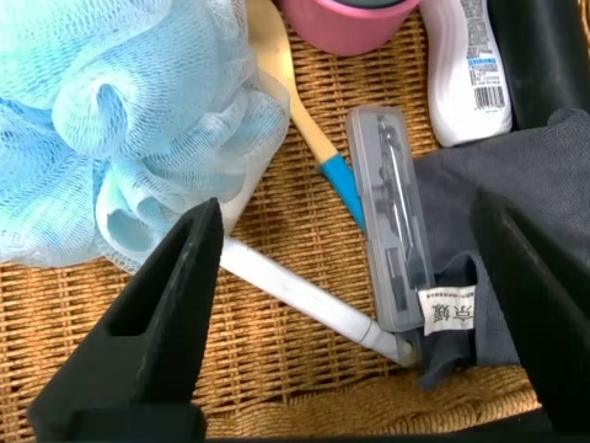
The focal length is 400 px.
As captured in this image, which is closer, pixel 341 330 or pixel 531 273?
pixel 531 273

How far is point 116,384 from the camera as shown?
0.068 metres

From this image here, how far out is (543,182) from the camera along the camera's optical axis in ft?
0.627

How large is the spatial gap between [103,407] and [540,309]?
8.7 cm

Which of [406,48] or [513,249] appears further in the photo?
[406,48]

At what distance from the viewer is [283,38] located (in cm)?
23.3

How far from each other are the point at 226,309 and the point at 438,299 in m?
0.118

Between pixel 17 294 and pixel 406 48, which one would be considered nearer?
pixel 17 294

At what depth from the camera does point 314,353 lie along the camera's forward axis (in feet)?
0.767

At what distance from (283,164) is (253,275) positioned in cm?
7.2

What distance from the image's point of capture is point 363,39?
22.2 cm

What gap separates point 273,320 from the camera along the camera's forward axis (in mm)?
233

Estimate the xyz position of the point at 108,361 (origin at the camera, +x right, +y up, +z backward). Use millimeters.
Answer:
(-33, -25, -72)

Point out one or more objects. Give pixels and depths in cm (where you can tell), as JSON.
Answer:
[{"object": "blue bath pouf", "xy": [64, 124], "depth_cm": 10.3}, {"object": "compass case", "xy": [393, 222], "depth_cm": 22.2}, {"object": "grey cloth", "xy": [568, 234]}]

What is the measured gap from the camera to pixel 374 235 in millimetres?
224

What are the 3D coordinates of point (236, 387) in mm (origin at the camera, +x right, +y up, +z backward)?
(-33, -94, -228)

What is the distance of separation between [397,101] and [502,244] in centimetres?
17.0

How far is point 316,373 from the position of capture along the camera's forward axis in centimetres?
23.3
